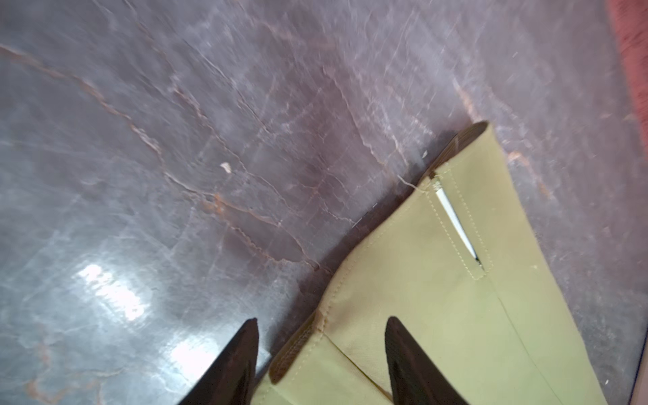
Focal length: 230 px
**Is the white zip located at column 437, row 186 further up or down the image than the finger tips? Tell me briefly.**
The white zip located at column 437, row 186 is further up in the image.

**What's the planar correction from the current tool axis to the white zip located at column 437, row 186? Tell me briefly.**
Go 81 mm to the right and 24 mm up.

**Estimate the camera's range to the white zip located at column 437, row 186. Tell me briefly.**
It's about 160 mm away.

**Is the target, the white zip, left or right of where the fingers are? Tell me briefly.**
Right, as far as I can tell.

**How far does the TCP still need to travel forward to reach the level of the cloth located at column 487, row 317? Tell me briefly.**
66 mm in the pointing direction.

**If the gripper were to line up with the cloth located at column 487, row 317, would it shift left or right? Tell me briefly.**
Right, that's it.

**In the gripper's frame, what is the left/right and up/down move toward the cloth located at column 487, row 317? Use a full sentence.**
Move the gripper 138 mm to the right and 79 mm down.

